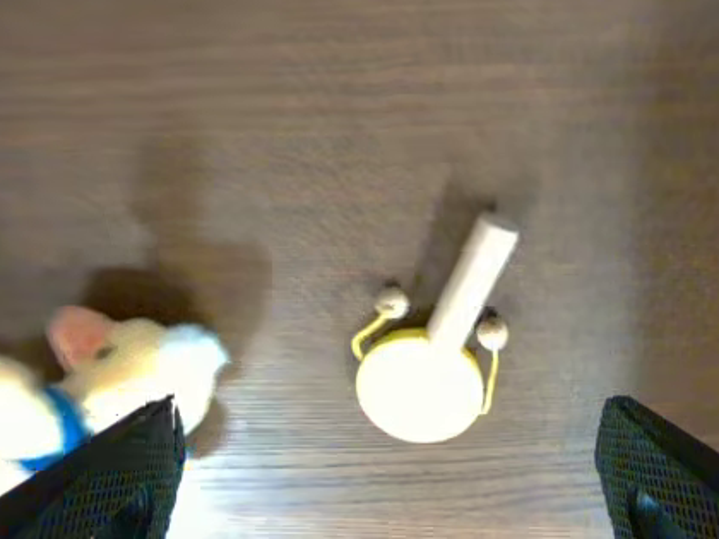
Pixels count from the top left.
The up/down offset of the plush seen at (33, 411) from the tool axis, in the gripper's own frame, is 2.5 inches down.
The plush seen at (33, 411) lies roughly 5.9 inches from the fingertips.
